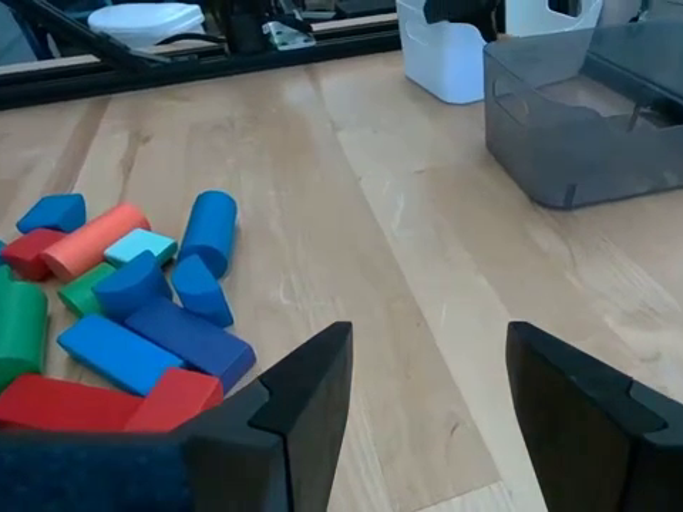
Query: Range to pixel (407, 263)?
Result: 30.1 cm
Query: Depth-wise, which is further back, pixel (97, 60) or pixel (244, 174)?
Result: pixel (97, 60)
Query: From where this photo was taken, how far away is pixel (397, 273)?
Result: 29.5 cm
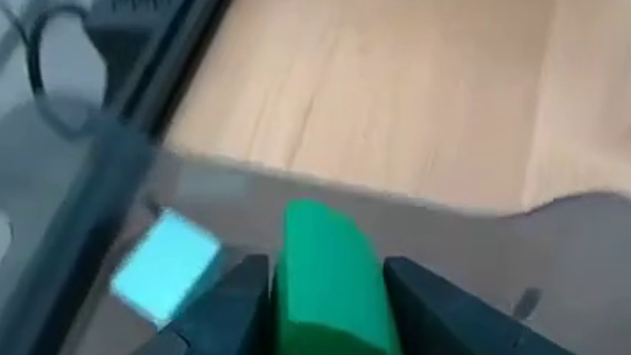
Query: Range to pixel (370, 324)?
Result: 8.4 cm
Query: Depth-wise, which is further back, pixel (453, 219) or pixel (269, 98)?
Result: pixel (269, 98)
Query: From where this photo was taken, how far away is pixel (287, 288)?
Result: 8.8 cm
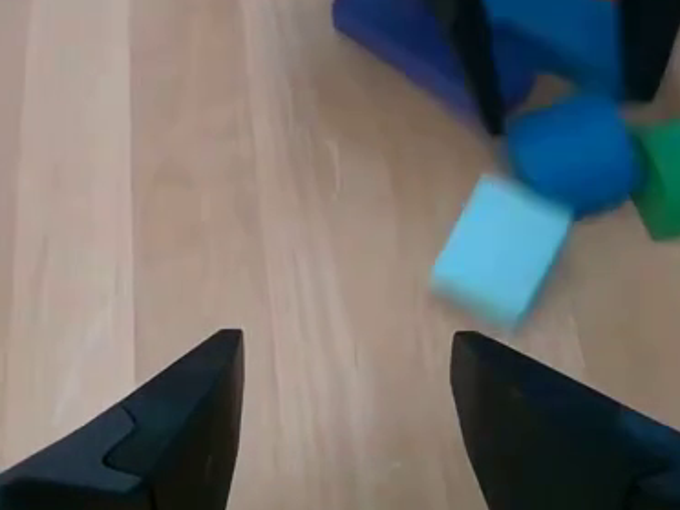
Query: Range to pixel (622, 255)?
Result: 19.3 cm
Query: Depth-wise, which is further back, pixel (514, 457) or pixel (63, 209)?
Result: pixel (63, 209)
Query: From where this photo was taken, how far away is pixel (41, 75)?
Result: 23.7 cm
